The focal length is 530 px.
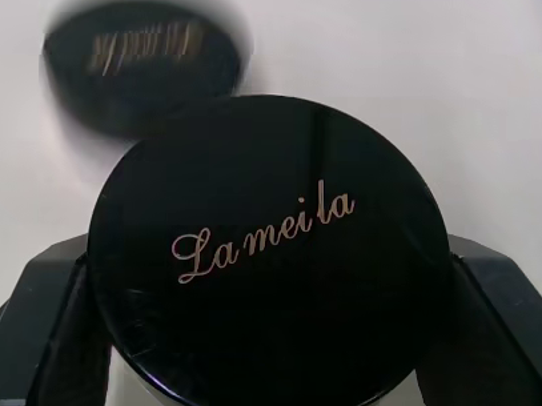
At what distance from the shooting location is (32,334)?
6.0 cm

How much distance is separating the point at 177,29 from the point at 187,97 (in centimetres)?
2.5

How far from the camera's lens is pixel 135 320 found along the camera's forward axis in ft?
0.221

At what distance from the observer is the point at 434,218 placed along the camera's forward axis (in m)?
0.078

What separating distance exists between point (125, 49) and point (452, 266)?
10.3cm

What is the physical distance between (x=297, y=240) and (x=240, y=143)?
0.058 ft

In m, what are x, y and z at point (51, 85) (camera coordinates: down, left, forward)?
(-0.031, 0.058, 0.133)

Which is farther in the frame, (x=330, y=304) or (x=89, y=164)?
(x=89, y=164)

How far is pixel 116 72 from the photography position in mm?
135

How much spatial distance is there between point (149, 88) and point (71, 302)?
82mm

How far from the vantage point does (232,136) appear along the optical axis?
8.1 centimetres

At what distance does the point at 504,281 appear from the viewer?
7.3cm

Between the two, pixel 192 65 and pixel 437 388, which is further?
pixel 192 65

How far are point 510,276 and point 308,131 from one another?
0.035 metres

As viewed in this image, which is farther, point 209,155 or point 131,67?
point 131,67

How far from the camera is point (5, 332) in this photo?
60mm

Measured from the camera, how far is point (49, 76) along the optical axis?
13.3 cm

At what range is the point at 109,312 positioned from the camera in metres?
0.068

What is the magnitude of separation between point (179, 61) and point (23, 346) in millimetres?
99

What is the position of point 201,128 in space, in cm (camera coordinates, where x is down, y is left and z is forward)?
(-1.2, 1.1, 8.1)

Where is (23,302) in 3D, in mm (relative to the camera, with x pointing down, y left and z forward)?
(13, 32, 64)
